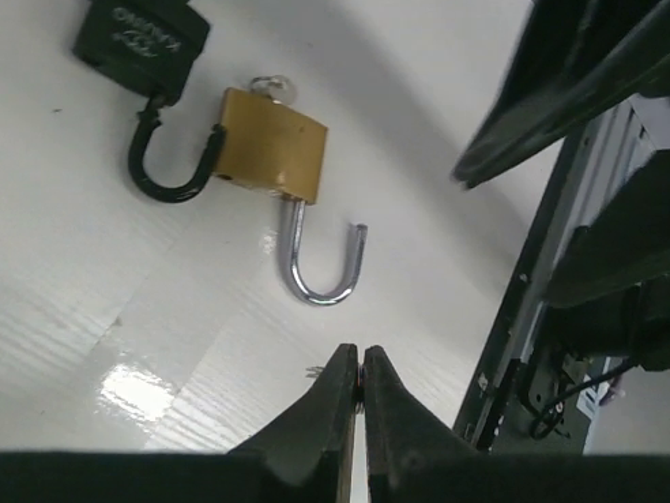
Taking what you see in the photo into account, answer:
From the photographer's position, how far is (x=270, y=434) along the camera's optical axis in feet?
0.28

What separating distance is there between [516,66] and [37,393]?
24.0 cm

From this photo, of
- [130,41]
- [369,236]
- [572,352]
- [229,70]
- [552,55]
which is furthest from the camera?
[572,352]

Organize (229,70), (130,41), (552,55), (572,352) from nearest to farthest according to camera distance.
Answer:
(552,55) → (130,41) → (229,70) → (572,352)

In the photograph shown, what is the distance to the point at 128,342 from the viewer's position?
0.27 meters

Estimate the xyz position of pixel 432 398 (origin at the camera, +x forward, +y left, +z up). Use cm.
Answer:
(37.7, -7.1, -10.8)

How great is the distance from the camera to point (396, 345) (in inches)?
14.43

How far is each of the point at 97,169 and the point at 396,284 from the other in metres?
0.20

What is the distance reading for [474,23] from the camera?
1.550 ft

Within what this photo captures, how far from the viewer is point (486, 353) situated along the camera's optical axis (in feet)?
1.39

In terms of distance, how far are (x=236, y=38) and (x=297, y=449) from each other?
30.5 centimetres

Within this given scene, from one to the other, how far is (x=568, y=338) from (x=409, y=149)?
0.23 metres

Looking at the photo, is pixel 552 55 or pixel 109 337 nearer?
pixel 552 55

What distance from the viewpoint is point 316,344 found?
1.081 feet

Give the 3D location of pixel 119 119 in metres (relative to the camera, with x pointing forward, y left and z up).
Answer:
(0.286, 0.111, 0.068)

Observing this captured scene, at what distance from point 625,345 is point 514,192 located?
0.531ft

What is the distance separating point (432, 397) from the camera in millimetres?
378

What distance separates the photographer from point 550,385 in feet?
1.47

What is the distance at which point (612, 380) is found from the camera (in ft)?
1.72

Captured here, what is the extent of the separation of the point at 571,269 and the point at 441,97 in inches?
11.42

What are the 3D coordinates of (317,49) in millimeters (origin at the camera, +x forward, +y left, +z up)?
(367, 11, 136)

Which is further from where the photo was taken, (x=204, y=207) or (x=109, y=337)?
(x=204, y=207)

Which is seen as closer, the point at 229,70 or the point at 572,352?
the point at 229,70
